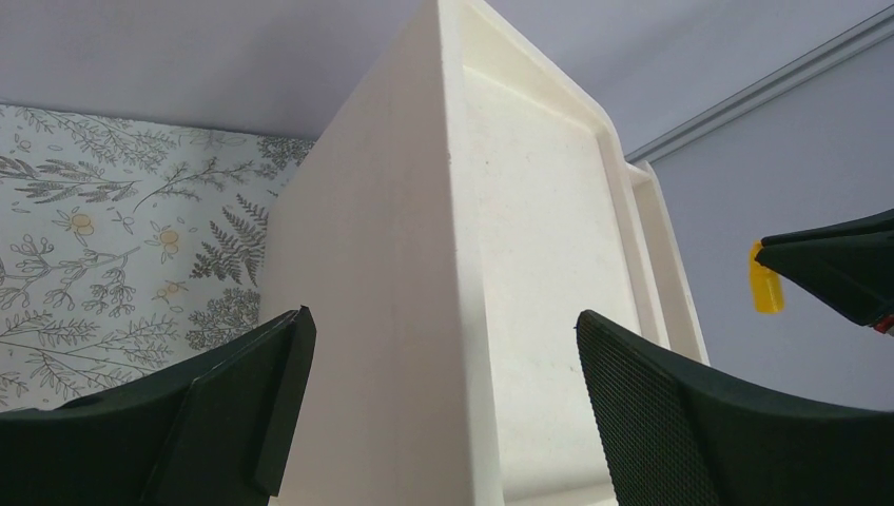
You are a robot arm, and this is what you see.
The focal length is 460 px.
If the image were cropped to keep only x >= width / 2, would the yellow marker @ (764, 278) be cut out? no
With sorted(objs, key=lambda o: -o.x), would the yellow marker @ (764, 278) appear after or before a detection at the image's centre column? before
